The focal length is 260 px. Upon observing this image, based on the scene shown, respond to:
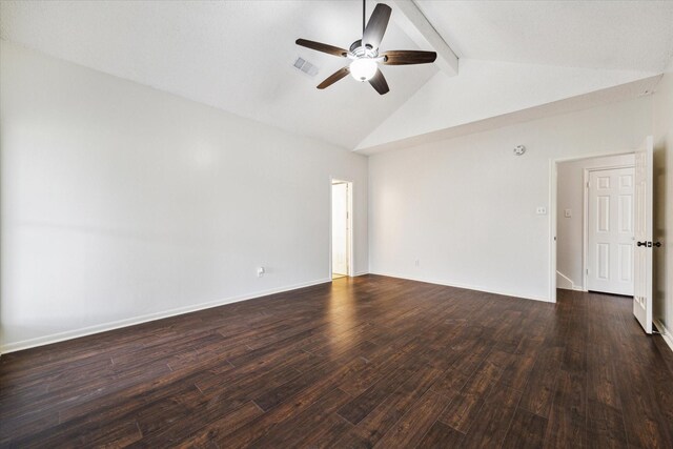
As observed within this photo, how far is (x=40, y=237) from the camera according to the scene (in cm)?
256

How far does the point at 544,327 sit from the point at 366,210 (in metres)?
3.93

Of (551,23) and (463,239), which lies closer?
(551,23)

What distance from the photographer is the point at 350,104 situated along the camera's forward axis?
4.39 metres

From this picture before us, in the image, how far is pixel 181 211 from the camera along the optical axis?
3436 millimetres

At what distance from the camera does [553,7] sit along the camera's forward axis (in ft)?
7.70

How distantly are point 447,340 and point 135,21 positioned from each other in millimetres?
4331

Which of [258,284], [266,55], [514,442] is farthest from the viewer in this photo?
[258,284]

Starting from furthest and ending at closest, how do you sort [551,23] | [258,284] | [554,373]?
1. [258,284]
2. [551,23]
3. [554,373]

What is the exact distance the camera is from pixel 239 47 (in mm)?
2982

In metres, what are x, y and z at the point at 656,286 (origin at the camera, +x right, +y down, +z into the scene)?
(3.71, 0.72, 3.05)

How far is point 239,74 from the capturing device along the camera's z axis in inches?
131

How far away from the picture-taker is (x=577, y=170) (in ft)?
14.9

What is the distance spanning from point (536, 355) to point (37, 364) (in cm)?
431

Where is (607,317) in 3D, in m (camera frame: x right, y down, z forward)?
(3.36, 1.15, 3.26)

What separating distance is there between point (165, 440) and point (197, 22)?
3440 millimetres

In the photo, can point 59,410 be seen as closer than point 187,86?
Yes

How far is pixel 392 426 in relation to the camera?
153 cm

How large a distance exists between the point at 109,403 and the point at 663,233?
5.32 metres

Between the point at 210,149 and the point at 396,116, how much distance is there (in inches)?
130

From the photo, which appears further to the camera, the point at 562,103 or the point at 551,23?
the point at 562,103

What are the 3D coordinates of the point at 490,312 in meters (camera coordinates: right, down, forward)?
(2.03, 1.16, 3.46)

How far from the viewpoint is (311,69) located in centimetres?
353
